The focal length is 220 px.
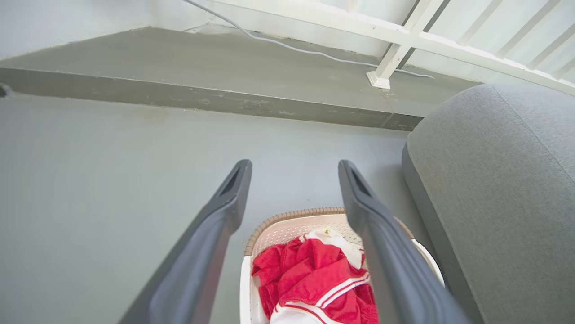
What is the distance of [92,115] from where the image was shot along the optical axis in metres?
0.49

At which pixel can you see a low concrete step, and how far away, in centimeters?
[202, 96], 54.5 centimeters

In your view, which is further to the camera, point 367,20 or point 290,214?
point 367,20

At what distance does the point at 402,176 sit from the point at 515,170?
298mm

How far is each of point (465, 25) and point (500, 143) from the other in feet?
2.34

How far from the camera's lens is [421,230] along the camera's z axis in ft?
1.74

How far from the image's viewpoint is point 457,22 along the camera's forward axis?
0.78 meters

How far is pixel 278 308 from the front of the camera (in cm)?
33.3

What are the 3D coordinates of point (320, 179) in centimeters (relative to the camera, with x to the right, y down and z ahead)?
(8.6, 6.3, 55.1)

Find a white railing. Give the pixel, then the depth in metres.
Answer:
(396,55), 0.665 metres

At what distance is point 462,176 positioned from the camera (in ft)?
1.33

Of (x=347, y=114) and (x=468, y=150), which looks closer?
(x=468, y=150)

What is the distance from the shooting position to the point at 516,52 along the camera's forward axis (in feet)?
2.36

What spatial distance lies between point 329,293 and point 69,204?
481 millimetres

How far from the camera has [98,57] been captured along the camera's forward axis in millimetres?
498

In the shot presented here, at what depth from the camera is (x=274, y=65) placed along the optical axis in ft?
2.15

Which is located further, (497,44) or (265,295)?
(497,44)

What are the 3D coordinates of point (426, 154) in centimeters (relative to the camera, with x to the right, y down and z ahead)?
(31.5, -0.2, 48.5)

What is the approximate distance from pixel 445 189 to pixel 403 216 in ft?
0.45
